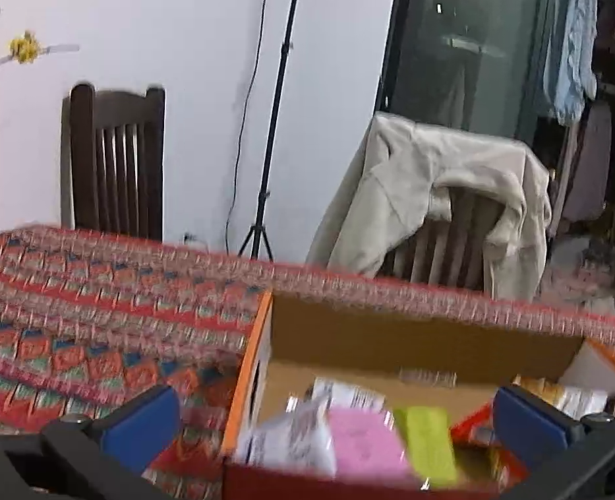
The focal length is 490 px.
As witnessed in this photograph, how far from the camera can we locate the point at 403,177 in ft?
3.95

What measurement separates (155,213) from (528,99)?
160.6 centimetres

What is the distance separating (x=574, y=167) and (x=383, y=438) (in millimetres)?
3305

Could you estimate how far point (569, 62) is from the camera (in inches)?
88.60

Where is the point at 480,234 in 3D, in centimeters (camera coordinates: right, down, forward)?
(44.9, -4.2, 122.9)

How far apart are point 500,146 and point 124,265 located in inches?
38.52

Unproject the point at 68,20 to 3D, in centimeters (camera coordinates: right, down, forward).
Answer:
(-41.2, -39.1, 70.6)

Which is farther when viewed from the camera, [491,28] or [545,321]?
[491,28]

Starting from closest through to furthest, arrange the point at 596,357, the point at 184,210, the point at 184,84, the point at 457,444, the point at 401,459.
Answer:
1. the point at 401,459
2. the point at 457,444
3. the point at 596,357
4. the point at 184,84
5. the point at 184,210

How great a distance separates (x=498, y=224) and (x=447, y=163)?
207mm

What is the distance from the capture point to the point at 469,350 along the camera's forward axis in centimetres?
44.8

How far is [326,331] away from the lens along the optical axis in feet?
1.47

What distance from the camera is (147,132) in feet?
3.63

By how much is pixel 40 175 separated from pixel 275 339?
549 mm

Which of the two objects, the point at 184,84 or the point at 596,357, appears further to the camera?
the point at 184,84

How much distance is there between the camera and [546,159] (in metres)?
3.02

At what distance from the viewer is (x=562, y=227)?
3336mm

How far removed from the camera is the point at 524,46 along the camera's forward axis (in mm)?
1878

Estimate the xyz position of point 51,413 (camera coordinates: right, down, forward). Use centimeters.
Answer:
(-19.4, 12.0, 32.0)

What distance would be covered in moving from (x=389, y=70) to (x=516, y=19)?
0.65 m

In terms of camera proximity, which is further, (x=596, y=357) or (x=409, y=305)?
(x=409, y=305)

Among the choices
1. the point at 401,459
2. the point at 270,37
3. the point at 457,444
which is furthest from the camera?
the point at 270,37

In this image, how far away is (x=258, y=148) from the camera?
6.021 feet
